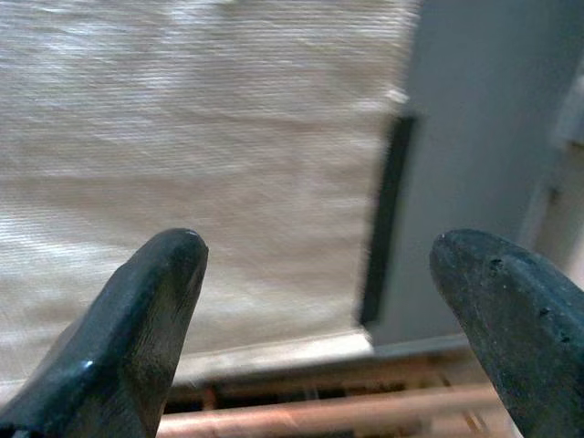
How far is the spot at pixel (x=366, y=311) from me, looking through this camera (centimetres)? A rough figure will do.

22cm.

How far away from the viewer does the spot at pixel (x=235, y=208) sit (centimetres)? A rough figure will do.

18cm.

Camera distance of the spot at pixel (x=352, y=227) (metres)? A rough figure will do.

0.19m.

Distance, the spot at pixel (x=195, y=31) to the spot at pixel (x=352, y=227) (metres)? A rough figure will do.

0.11m.

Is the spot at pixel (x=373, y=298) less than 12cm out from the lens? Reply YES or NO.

NO.

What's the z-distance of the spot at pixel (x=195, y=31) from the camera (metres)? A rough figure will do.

0.14m.

